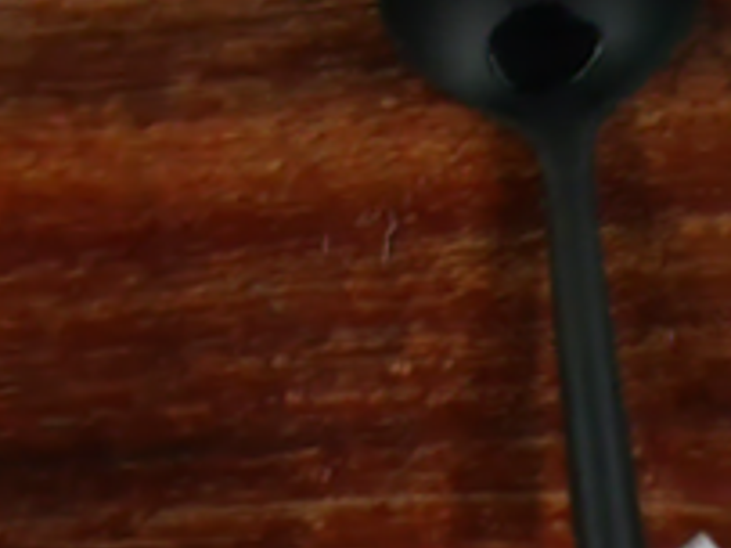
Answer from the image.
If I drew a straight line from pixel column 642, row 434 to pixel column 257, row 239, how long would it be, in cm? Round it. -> The distance is about 14 cm.
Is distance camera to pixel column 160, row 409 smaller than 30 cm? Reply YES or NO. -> NO.
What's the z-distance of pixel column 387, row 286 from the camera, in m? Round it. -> Approximately 0.53 m.
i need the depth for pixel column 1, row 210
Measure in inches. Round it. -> Close to 22 in.
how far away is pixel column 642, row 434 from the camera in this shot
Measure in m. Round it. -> Around 0.52 m.
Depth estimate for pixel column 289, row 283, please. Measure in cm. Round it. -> 53 cm from the camera.
